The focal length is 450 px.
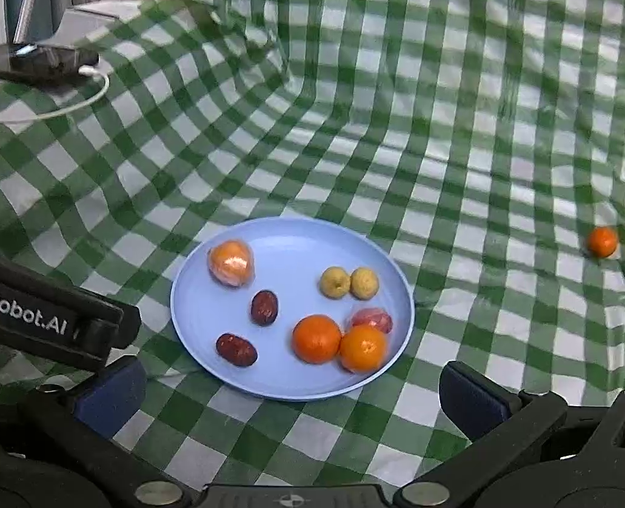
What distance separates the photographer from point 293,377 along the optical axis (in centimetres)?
32.7

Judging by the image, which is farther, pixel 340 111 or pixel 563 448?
pixel 340 111

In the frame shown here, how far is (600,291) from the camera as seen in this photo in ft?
1.363

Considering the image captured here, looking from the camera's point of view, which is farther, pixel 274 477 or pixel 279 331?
pixel 279 331

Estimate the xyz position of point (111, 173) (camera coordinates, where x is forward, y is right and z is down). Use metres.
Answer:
(0.399, -0.191, -0.078)

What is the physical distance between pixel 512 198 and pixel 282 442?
412 millimetres

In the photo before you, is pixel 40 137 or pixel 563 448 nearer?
pixel 563 448

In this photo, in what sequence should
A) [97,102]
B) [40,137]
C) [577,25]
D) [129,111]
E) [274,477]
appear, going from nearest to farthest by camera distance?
[274,477], [40,137], [97,102], [129,111], [577,25]

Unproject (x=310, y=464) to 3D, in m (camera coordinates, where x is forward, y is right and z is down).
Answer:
(0.276, 0.000, 0.138)

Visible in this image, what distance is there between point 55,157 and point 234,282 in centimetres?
19.8

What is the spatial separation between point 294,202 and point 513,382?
11.51 inches

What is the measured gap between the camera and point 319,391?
0.318 meters

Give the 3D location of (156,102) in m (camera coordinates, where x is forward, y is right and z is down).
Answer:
(0.472, -0.175, -0.172)

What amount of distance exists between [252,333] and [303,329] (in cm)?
4.7

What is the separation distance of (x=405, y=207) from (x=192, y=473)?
1.172 ft

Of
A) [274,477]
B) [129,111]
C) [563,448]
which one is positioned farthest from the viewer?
[129,111]

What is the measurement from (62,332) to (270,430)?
0.697 feet

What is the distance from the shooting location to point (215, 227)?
448mm

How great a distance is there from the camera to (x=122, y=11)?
48.2 centimetres

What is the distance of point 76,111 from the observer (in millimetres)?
380

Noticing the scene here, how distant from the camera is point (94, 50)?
42.6 cm

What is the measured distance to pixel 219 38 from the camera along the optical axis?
0.556m

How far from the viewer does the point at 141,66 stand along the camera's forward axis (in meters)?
0.456
